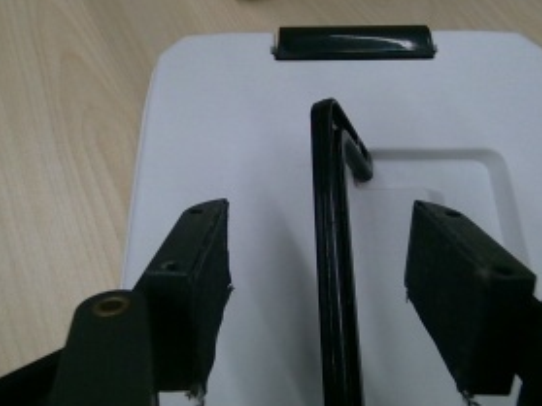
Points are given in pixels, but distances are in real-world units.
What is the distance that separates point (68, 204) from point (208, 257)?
5.16 inches

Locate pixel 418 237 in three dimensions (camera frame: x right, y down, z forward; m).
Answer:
(0.034, 0.008, 0.096)

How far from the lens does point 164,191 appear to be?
161 mm

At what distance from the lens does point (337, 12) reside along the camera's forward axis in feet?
0.743

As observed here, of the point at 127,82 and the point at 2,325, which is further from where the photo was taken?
the point at 127,82

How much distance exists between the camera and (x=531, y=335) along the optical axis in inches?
2.70

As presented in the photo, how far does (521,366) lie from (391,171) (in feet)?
0.341

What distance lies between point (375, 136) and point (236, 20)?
0.110 metres

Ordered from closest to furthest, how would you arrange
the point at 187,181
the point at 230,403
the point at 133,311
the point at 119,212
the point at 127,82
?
the point at 133,311 < the point at 230,403 < the point at 187,181 < the point at 119,212 < the point at 127,82

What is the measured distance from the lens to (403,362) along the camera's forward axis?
0.453 feet

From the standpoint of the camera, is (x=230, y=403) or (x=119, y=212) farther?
(x=119, y=212)

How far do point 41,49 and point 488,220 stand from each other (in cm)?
23.0

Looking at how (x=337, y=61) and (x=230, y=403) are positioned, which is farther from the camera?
(x=337, y=61)

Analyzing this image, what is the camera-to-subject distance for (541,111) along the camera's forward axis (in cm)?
17.0

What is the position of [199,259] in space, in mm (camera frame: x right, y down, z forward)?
(-14, 11, 80)

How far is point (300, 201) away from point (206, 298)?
0.264ft

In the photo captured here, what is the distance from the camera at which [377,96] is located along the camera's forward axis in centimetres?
17.3

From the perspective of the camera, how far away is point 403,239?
157 mm

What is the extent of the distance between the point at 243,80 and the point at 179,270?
12.0 centimetres

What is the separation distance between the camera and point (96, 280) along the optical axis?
0.177 metres

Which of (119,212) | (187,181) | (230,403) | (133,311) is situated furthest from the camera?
(119,212)

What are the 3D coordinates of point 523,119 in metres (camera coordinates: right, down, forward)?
(0.103, -0.034, 0.169)

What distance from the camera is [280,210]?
158mm
